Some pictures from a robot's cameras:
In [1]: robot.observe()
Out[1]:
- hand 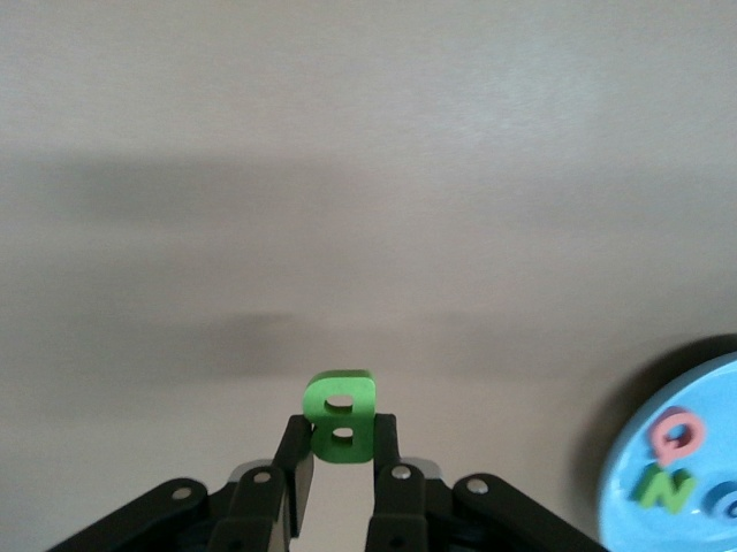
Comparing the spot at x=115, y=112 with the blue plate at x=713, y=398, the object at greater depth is the blue plate at x=713, y=398.
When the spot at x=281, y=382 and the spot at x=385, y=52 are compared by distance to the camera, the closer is the spot at x=385, y=52.
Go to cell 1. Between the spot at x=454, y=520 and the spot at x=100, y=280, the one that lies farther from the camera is the spot at x=100, y=280.
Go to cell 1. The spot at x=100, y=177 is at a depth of 21.7 cm.
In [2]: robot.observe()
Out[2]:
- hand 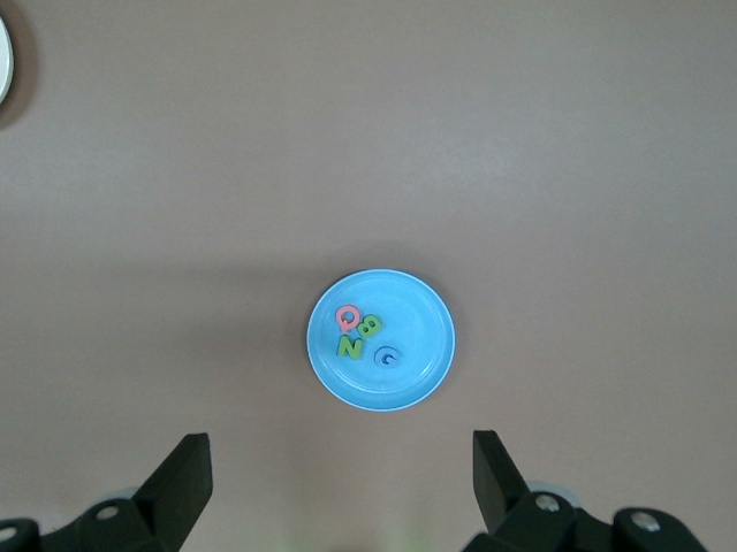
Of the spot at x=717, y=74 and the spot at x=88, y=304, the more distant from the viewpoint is the spot at x=88, y=304.
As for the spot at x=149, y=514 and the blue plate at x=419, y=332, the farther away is the blue plate at x=419, y=332.
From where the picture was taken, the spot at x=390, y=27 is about 55.6 cm away.
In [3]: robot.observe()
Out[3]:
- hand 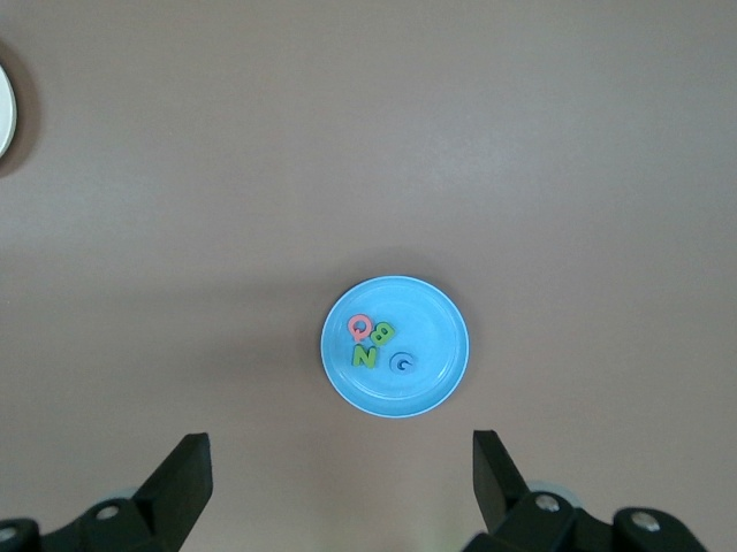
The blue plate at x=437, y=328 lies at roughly 60.7 cm from the camera.
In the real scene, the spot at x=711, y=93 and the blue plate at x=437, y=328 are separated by 45.1 cm, point to point.
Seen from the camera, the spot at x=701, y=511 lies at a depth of 63.2 cm.
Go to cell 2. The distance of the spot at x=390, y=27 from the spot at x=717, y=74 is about 41.0 cm.
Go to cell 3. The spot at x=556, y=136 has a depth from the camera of 56.9 cm.
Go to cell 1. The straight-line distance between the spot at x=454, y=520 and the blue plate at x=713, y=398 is 25.7 cm.
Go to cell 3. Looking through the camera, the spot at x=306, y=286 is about 61.7 cm away.
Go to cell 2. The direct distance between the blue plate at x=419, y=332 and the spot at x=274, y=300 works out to 20.5 cm.
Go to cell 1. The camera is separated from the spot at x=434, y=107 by 22.1 cm.
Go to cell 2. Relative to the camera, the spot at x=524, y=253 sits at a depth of 59.4 cm.
